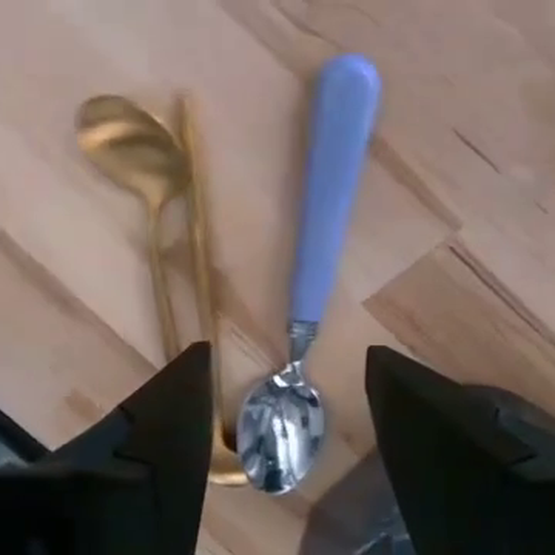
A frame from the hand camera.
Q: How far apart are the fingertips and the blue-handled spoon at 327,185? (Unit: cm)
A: 7.1
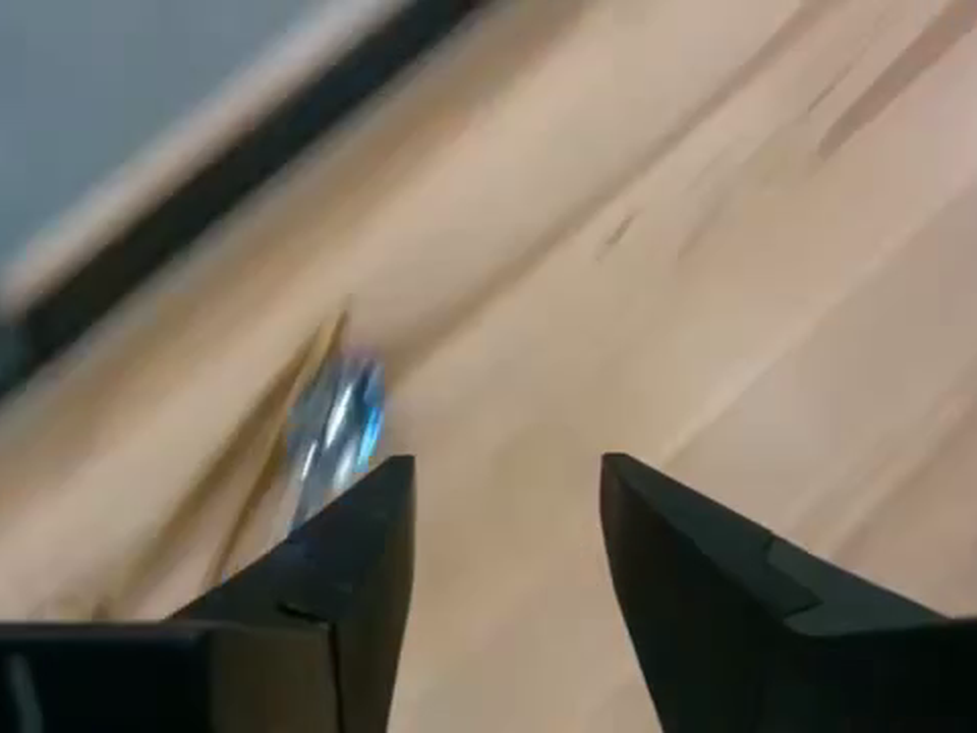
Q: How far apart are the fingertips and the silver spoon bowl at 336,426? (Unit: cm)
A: 14.0
